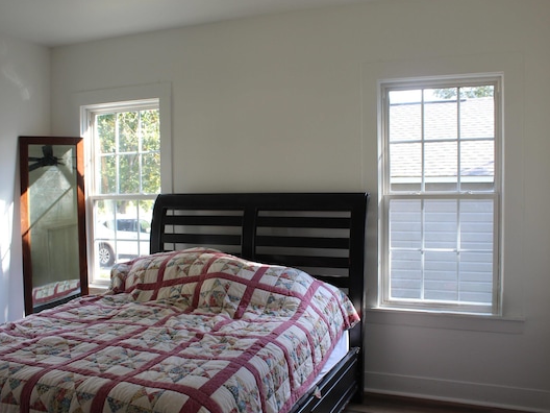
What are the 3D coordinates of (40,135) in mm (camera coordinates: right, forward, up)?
(-2089, 4196, 634)

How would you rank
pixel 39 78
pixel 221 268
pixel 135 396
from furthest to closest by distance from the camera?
pixel 39 78 > pixel 221 268 > pixel 135 396

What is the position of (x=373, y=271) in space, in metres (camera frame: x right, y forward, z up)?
(0.68, 3.29, -0.45)

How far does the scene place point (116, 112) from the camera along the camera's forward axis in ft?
13.6

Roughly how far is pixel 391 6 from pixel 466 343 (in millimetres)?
2298

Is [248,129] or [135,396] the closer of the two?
[135,396]

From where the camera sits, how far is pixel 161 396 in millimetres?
1595

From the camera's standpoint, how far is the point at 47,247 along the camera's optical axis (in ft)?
13.4

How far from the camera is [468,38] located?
3068 mm

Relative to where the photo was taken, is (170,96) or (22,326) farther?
(170,96)

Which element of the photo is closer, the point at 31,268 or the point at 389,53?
the point at 389,53

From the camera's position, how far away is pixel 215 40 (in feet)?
12.1

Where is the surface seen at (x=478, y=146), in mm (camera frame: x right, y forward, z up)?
(1351, 3157, 397)

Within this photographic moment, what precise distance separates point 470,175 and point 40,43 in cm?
371

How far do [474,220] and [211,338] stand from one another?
6.38ft

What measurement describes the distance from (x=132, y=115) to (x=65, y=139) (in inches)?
24.3

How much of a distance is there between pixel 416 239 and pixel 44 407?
8.05 feet

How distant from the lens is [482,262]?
10.3 ft

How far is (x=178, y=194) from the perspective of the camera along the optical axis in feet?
12.3

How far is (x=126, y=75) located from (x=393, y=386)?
10.5 feet

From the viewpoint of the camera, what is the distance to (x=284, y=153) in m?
3.50

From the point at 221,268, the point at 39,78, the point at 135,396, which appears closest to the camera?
the point at 135,396

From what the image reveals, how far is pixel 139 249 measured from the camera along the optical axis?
13.3 ft
